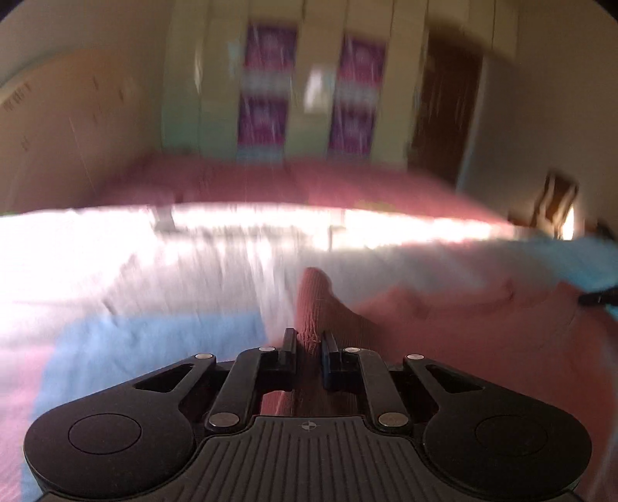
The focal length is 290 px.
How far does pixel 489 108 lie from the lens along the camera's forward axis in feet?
8.52

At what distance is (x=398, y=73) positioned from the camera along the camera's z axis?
200.8 cm

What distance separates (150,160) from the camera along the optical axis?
141.3 centimetres

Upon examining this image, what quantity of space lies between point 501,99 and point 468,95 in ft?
1.35

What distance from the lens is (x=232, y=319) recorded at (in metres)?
0.21

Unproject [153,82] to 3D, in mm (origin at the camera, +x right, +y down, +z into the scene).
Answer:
(-1014, -1228, 1391)

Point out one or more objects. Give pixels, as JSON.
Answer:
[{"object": "pink garment", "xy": [464, 348]}]

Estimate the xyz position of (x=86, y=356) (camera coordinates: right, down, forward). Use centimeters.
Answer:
(-16.0, 6.0, 15.7)

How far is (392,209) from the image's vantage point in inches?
44.20

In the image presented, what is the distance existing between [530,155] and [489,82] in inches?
43.54

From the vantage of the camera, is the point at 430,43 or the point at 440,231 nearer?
the point at 440,231

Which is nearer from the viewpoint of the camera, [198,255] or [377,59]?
[198,255]

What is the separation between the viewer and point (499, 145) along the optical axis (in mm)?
2616

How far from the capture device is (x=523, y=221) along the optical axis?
8.043 feet

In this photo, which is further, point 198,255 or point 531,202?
point 531,202

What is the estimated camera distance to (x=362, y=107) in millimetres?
2143

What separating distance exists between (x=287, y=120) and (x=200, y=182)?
3.887 feet

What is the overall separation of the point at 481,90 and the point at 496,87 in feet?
0.74
